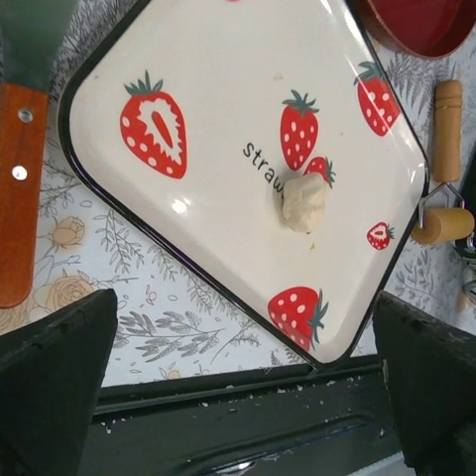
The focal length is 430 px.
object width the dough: 33 mm
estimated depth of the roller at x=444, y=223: 477 mm
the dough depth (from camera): 339 mm
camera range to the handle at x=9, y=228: 216 mm
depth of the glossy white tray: 293 mm
